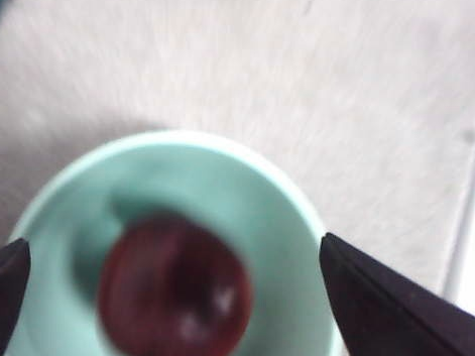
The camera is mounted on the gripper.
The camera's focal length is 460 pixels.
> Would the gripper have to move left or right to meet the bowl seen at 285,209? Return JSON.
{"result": "right"}
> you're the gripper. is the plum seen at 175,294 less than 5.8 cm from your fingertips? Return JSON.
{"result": true}
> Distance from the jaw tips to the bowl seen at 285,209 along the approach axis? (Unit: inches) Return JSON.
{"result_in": 1.9}
